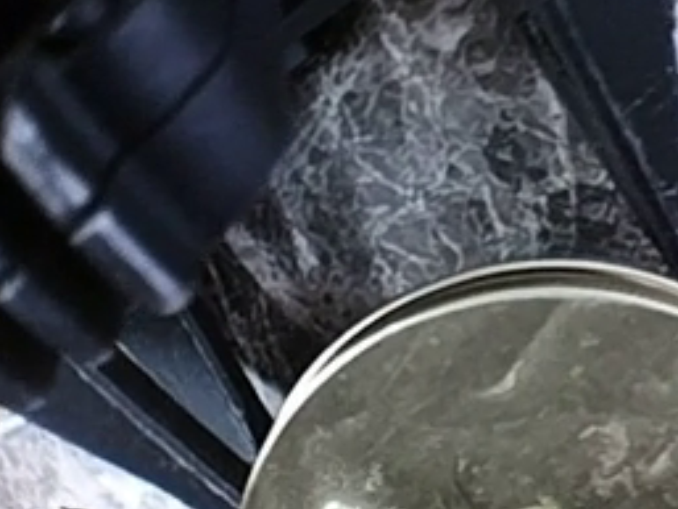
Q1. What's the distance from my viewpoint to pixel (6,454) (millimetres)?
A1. I'd say 201 millimetres.

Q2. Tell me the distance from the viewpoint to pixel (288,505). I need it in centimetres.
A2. Around 11.2 centimetres.

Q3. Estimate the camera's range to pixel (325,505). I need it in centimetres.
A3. 11.1 centimetres from the camera.

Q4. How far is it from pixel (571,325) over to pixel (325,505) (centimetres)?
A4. My estimate is 3.8 centimetres.

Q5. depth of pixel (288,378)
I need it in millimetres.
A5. 185 millimetres.

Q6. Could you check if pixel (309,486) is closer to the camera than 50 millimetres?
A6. nope

